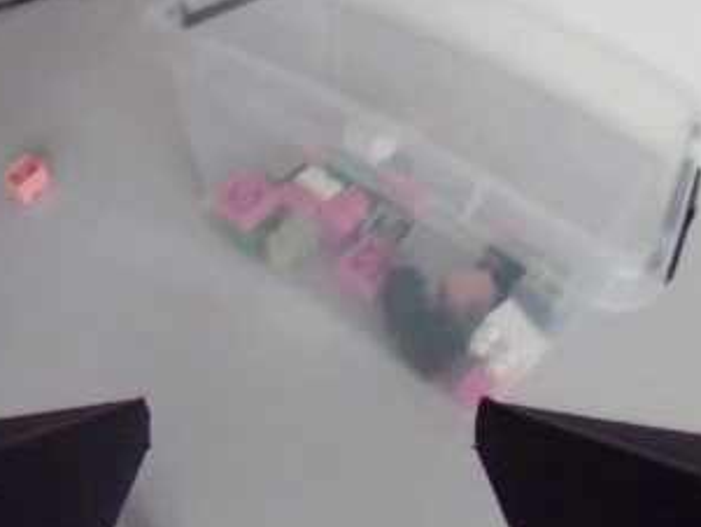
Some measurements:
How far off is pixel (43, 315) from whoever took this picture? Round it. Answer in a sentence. The picture puts pixel (43, 315) at a depth of 33 centimetres.
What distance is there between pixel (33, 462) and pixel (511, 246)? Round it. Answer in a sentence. The straight-line distance between pixel (33, 462) and pixel (511, 246) is 15 centimetres.
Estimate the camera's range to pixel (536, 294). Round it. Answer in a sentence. The camera sees pixel (536, 294) at a depth of 20 centimetres.
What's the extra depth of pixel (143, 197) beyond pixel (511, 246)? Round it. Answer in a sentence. The depth offset of pixel (143, 197) relative to pixel (511, 246) is 24 centimetres.
